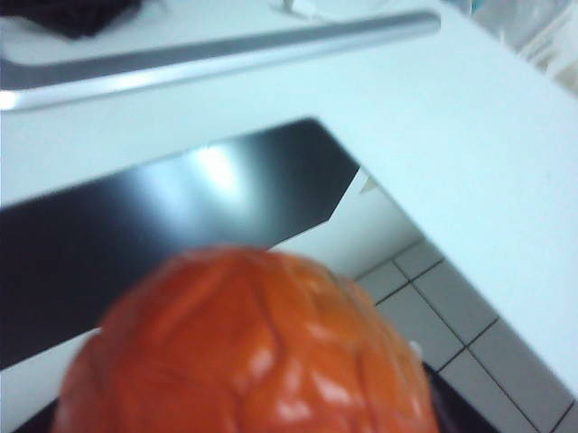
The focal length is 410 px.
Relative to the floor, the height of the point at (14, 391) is 0.00 m.
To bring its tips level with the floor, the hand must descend 0.04 m.
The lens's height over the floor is 0.14 m.
